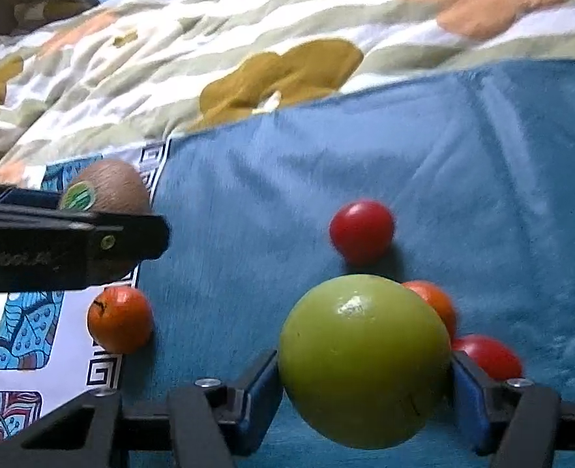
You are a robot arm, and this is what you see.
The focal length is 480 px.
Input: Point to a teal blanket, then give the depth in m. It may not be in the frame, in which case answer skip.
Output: <482, 155>, 0.262 metres
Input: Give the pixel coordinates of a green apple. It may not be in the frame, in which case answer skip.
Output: <362, 359>
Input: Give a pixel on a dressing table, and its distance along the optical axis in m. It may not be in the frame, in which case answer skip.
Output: skip
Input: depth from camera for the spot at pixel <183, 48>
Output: 0.876 metres
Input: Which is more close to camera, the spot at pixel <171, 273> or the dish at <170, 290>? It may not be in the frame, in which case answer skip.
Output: skip
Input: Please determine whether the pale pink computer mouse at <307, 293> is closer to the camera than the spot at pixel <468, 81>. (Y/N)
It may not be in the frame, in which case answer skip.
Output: skip
